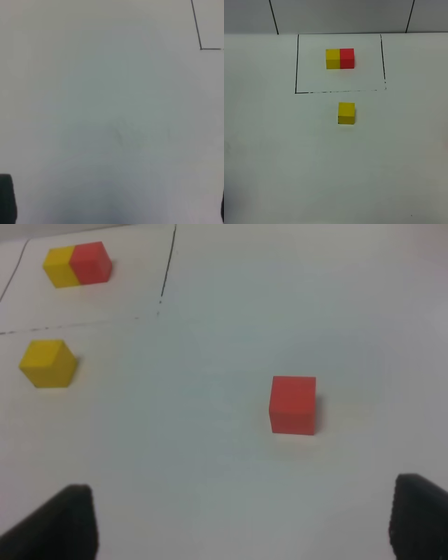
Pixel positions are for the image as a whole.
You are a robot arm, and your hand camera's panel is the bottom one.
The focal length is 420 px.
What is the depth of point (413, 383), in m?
0.401
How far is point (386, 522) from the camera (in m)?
0.328
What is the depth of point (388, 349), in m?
0.432
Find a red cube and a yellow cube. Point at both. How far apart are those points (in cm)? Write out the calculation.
Red cube: pixel (292, 404), depth ≈ 37.0 cm
Yellow cube: pixel (48, 362), depth ≈ 46.7 cm
Offset in the image plane ≈ 25.7 cm
Depth offset = 46.7 - 37.0 = 9.7 cm
Total distance = sqrt(offset in the image plane^2 + depth offset^2) = sqrt(25.7^2 + 9.7^2) = 27.5 cm
